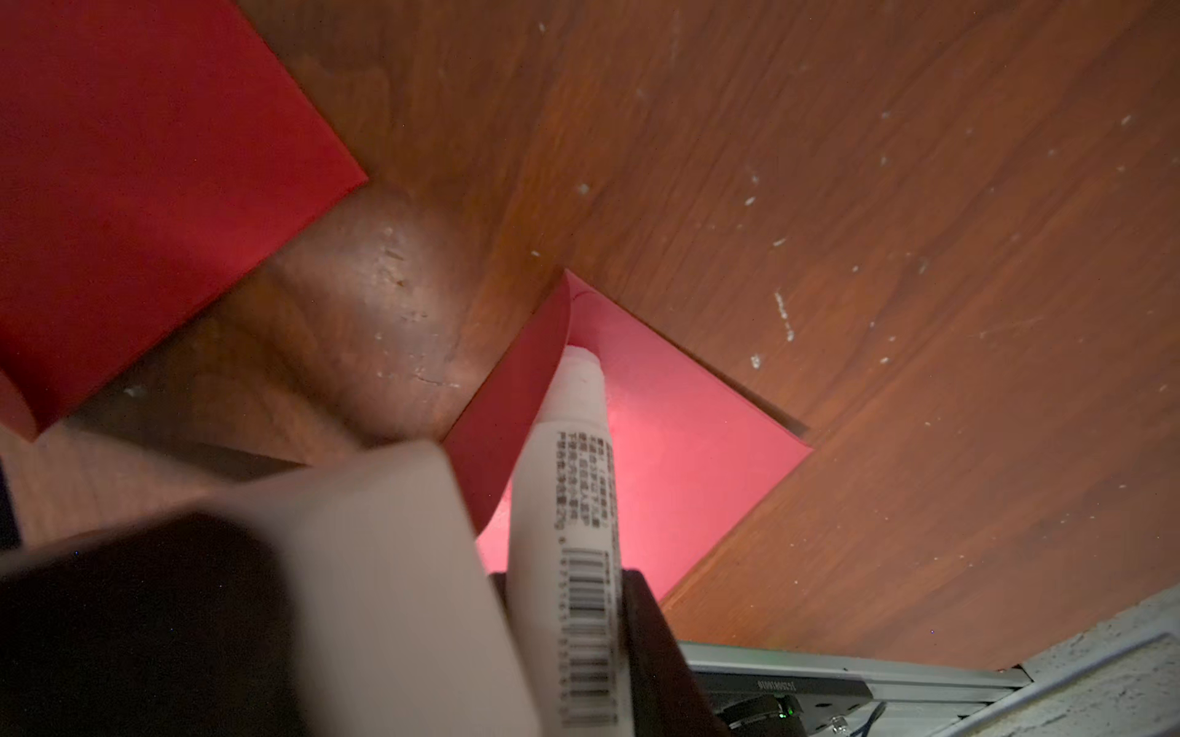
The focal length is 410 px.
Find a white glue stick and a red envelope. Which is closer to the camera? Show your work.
White glue stick: pixel (563, 587), depth ≈ 7.6 cm
Red envelope: pixel (702, 454), depth ≈ 15.1 cm
Depths: 7.6 < 15.1
Closer to the camera: white glue stick
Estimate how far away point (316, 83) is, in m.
0.08
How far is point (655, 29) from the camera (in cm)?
8.1
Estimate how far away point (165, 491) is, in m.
0.12
